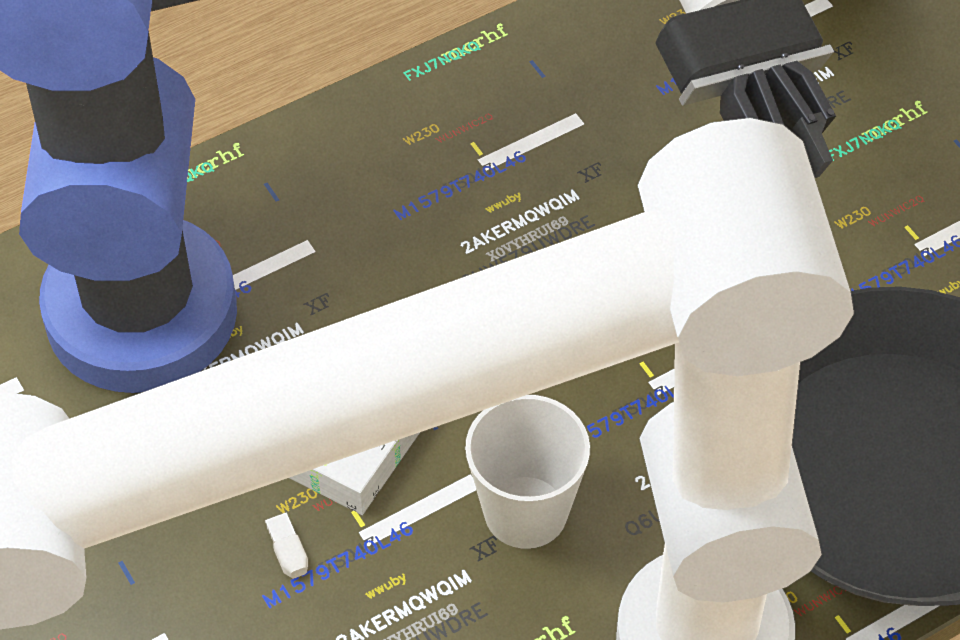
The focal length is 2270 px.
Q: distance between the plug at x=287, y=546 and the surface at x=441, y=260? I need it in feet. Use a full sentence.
The 3D distance between the plug at x=287, y=546 and the surface at x=441, y=260 comes to 0.8 ft.
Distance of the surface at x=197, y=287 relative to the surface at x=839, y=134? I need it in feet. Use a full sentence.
Taking depth into account, the surface at x=839, y=134 and the surface at x=197, y=287 are 1.6 ft apart.
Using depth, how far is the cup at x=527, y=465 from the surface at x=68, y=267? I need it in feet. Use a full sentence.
In the real scene, the cup at x=527, y=465 and the surface at x=68, y=267 are separated by 1.1 ft, point to point.
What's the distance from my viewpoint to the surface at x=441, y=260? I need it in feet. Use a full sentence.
The surface at x=441, y=260 is at a depth of 5.2 ft.
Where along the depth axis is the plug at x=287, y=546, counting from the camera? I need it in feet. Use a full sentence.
The camera's distance to the plug at x=287, y=546 comes out to 4.7 ft.
